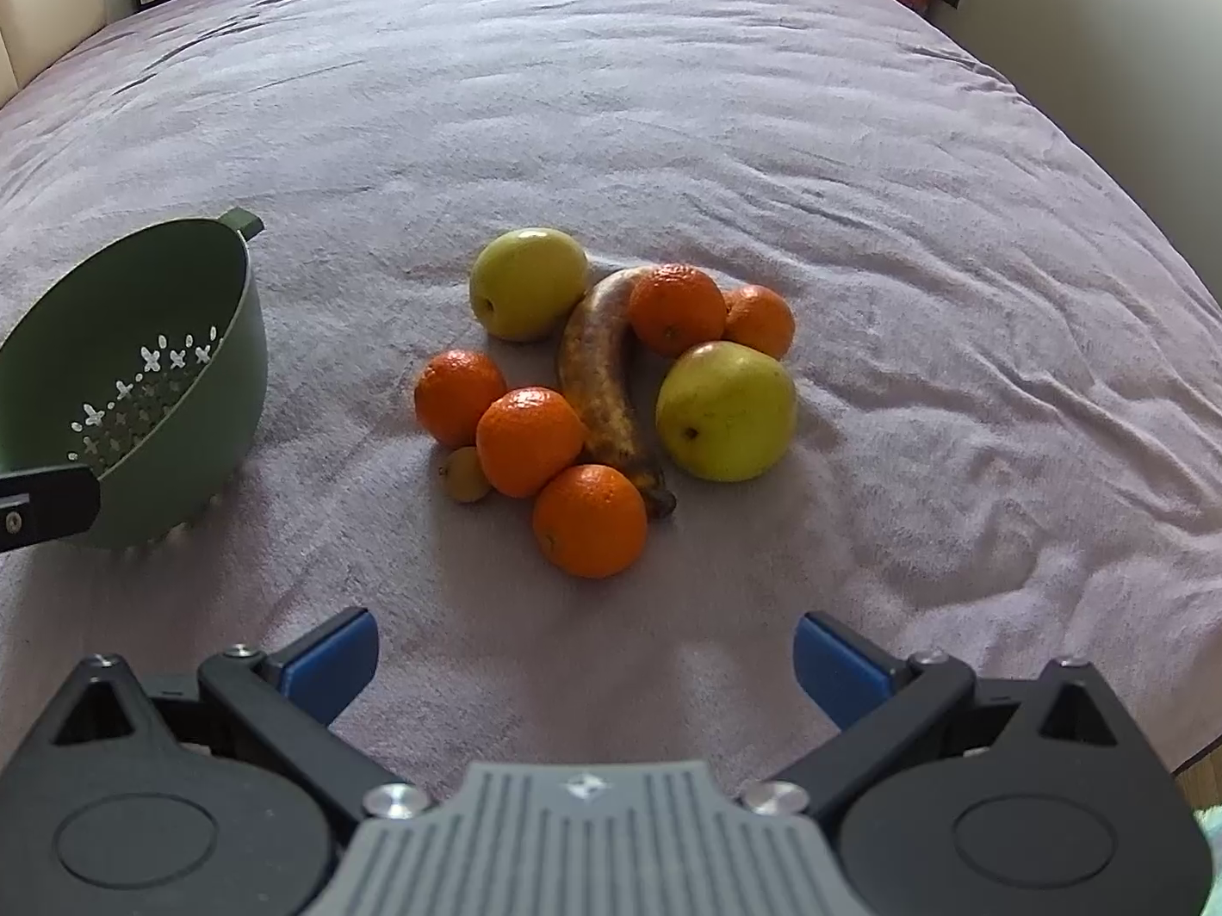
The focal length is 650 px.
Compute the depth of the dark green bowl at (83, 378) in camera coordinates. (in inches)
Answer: Estimated at 12.4 in.
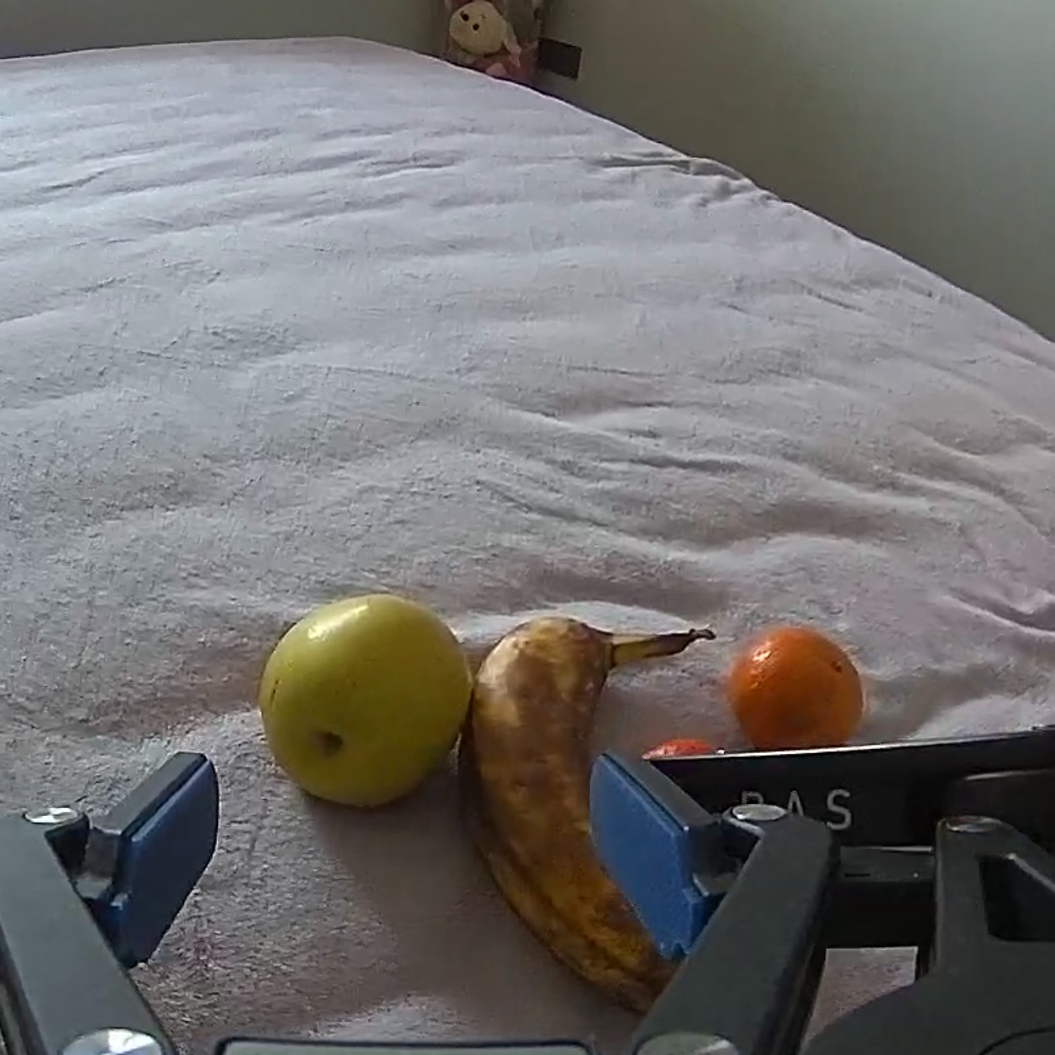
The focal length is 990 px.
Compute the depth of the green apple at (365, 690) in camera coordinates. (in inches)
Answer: Estimated at 10.6 in.
